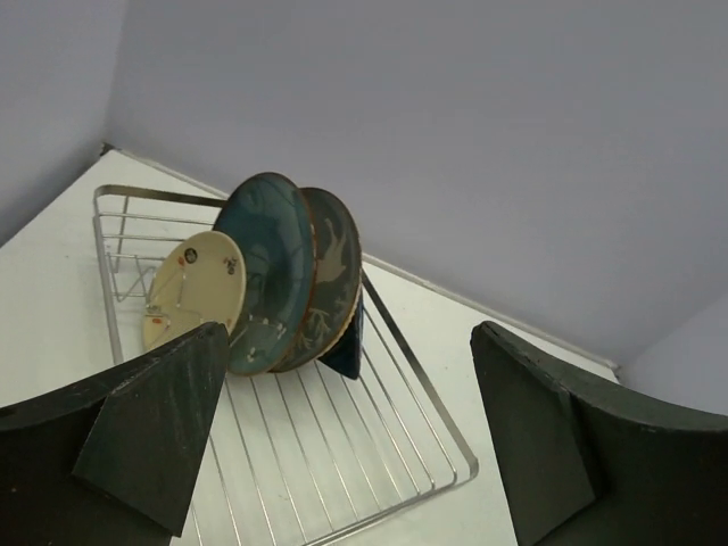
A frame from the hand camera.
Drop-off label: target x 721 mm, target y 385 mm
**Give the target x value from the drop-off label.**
721 mm

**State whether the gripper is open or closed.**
open

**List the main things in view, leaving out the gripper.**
plates, wire rack, white surface, grey walls

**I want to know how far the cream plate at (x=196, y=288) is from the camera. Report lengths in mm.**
roughly 458 millimetres

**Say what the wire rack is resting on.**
a white surface

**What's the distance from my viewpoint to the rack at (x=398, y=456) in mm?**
roughly 540 millimetres

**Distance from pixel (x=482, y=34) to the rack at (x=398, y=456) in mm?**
roughly 575 millimetres

